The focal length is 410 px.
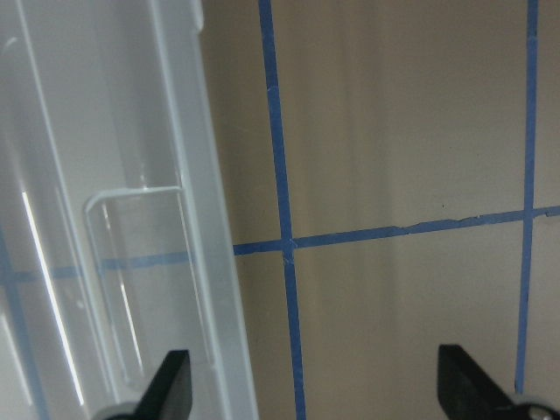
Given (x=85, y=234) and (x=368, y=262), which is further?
(x=368, y=262)

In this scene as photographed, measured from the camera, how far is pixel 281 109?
34.3cm

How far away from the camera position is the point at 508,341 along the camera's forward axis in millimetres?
426

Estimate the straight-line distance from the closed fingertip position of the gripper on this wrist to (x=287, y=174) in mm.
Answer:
215

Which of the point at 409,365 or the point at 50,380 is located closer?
the point at 50,380

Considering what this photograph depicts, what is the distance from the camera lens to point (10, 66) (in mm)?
308

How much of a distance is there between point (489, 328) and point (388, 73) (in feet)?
0.91

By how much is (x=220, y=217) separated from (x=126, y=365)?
0.535 ft

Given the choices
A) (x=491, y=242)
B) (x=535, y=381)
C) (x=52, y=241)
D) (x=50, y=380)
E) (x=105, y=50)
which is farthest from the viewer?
(x=535, y=381)

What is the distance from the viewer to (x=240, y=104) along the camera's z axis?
1.108ft

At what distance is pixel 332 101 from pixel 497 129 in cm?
15.8

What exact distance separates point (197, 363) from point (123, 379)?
6.8 cm

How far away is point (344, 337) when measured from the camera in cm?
39.8

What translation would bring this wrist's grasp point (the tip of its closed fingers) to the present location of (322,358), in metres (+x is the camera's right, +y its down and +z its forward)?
(0.028, 0.088, 0.239)

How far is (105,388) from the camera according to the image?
375 millimetres

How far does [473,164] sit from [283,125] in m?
0.18

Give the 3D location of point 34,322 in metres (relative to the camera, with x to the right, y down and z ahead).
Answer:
(-0.215, 0.098, 0.352)

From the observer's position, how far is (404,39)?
1.131 feet

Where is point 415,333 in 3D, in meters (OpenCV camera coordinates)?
(0.134, 0.124, 0.408)

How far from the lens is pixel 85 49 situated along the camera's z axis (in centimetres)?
31.3

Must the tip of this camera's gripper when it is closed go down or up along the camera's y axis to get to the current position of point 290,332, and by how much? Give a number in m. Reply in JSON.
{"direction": "down", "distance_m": 0.059}

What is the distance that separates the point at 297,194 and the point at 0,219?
247 millimetres

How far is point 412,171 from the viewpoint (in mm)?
371

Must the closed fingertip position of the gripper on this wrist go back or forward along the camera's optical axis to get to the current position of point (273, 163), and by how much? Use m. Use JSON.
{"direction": "forward", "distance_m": 0.192}

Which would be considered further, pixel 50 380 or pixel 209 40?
pixel 50 380

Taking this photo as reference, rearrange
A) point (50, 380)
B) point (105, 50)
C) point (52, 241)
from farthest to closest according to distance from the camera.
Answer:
1. point (50, 380)
2. point (52, 241)
3. point (105, 50)

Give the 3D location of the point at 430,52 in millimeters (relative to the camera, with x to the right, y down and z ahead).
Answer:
(128, -135, 350)
